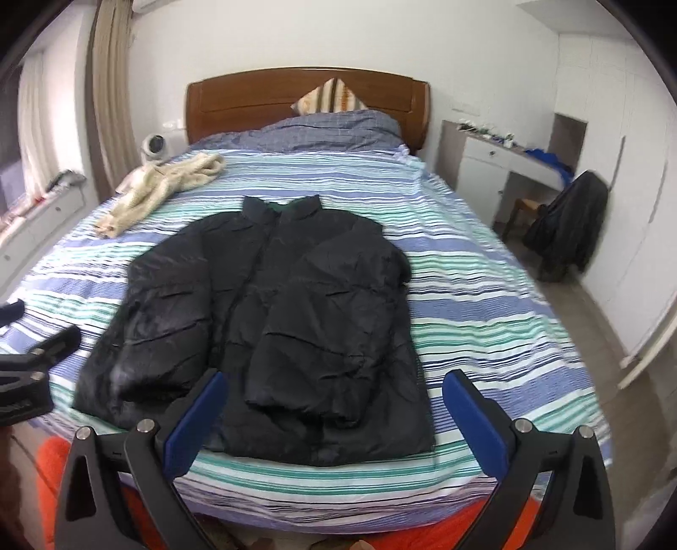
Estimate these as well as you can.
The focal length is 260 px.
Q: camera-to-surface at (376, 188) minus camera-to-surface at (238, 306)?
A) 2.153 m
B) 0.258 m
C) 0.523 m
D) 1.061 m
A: C)
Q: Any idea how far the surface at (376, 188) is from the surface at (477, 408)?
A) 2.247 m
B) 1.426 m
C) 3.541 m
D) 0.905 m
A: D)
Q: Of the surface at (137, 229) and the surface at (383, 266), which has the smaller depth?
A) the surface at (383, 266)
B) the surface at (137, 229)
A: A)
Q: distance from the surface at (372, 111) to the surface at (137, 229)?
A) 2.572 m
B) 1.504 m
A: B)
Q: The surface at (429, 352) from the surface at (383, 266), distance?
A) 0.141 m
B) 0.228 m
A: A)
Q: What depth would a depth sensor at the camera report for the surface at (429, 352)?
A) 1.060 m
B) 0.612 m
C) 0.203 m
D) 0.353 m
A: D)
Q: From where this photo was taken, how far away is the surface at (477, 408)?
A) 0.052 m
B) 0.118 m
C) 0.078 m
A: C)
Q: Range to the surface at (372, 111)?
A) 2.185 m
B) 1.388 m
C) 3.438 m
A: B)
